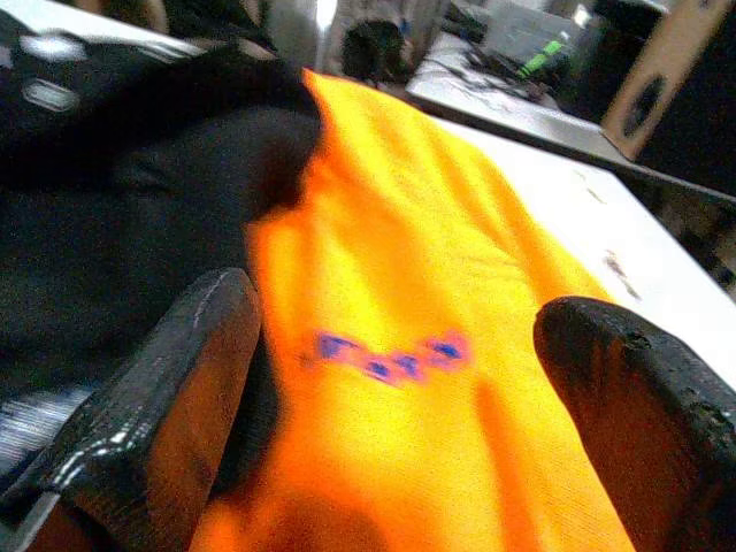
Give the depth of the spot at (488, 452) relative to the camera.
12.9 cm
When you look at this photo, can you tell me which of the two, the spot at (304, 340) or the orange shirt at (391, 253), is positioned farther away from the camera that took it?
The orange shirt at (391, 253)
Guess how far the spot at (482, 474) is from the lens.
12.3 cm
